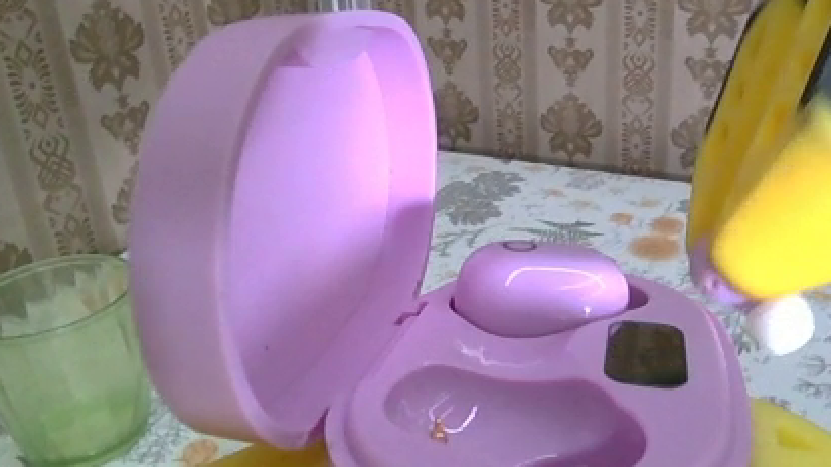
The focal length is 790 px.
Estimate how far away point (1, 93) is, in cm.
54.0
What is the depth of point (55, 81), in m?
0.577
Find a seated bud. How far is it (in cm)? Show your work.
Pixel: (542, 282)
Edges: (453, 289), (628, 289)
Size in the image = 628 - 453 = 175 px
True size ~ 2.1 cm
Depth = focal length * true size / size in the image = 790 * 2.1 / 175 = 9.5 cm
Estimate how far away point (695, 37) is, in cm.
73.9
